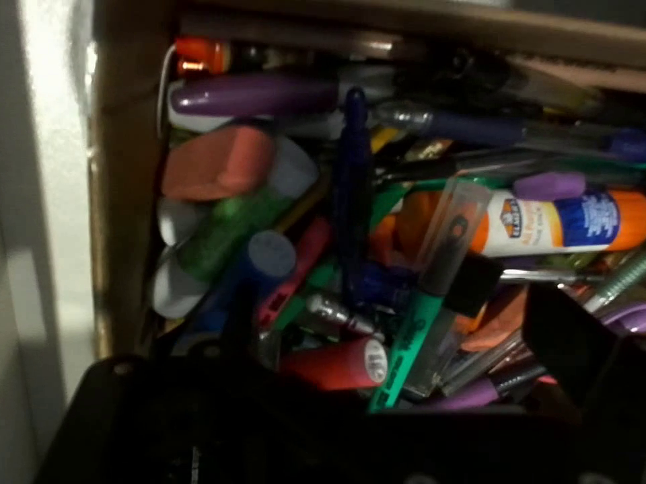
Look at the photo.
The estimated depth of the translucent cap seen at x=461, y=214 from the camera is 159 millimeters.
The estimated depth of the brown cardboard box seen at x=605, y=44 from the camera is 140 millimeters.
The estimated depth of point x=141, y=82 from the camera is 131 millimeters.
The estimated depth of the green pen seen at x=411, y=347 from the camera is 183 millimeters.
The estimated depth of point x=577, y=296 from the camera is 216 millimeters.
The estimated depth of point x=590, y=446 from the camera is 78 millimeters.
